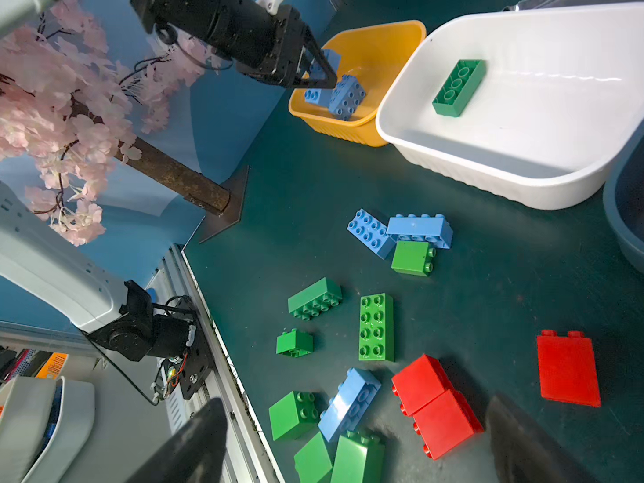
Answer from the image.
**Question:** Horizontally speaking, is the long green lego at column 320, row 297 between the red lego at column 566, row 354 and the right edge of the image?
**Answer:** No

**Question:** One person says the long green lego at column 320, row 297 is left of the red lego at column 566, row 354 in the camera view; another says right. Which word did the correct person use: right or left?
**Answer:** Left

